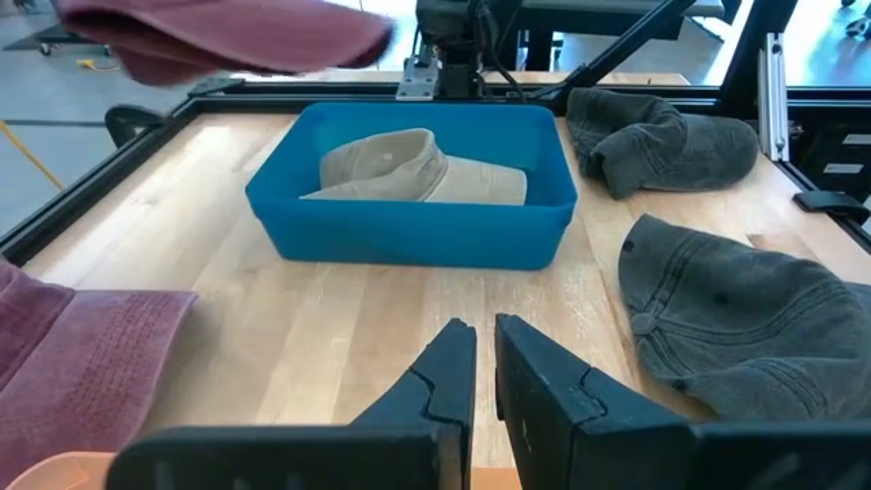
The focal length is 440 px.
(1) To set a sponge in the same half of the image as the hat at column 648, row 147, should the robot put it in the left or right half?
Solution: right
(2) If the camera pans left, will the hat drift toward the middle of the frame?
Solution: no
